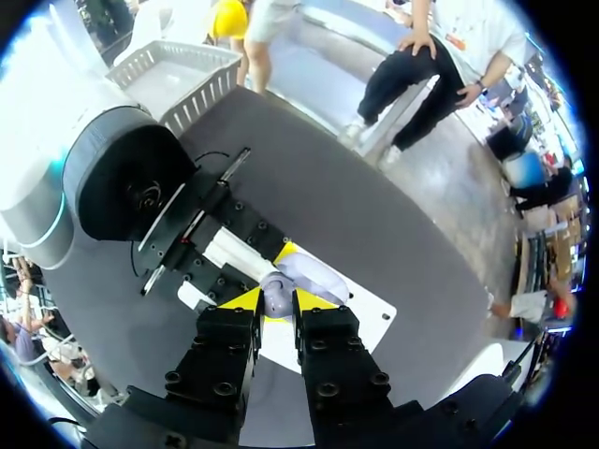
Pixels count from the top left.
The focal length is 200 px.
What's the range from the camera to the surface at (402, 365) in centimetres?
Approx. 23.5 centimetres
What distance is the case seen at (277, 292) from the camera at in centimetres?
Approx. 10.7 centimetres
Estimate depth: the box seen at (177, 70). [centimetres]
Approx. 31.0 centimetres
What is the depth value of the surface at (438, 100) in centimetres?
Approx. 61.5 centimetres
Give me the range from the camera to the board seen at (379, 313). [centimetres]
Approx. 24.9 centimetres
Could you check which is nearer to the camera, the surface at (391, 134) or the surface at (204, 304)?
The surface at (204, 304)
